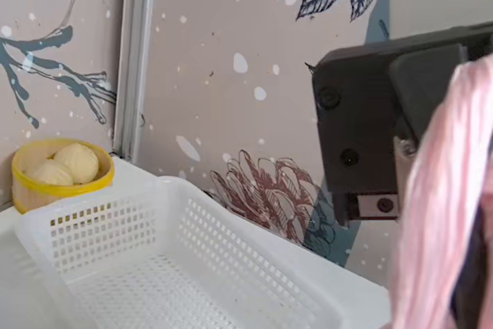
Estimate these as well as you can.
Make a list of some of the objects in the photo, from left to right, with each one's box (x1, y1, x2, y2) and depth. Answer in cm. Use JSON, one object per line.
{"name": "yellow bowl", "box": [11, 138, 115, 214], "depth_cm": 72.5}
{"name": "egg", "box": [27, 159, 74, 186], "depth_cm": 74.7}
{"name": "egg", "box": [53, 143, 99, 184], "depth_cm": 79.6}

